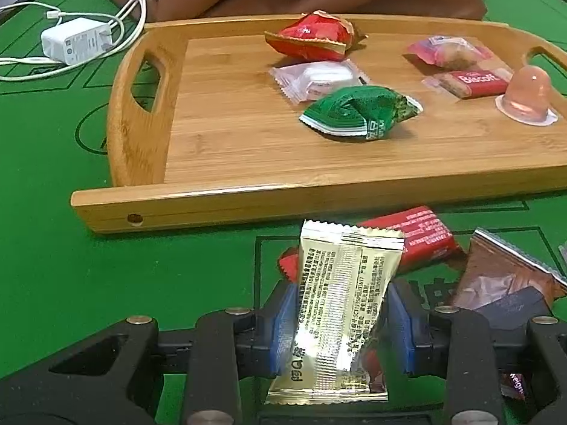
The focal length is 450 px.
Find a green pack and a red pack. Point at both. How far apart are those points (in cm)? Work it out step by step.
Green pack: pixel (366, 110), depth ≈ 26.4 cm
Red pack: pixel (430, 240), depth ≈ 20.7 cm
Offset in the image plane ≈ 7.5 cm
Depth offset = 26.4 - 20.7 = 5.7 cm
Straight-line distance = √(offset in the image plane² + depth offset²) = √(7.5² + 5.7²) = 9.4 cm
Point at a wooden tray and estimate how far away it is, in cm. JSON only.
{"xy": [221, 148], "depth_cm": 26.0}
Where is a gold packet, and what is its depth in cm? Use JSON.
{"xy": [349, 265], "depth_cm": 14.6}
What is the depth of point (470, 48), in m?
0.364
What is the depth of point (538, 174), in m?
0.247
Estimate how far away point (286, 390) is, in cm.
13.5
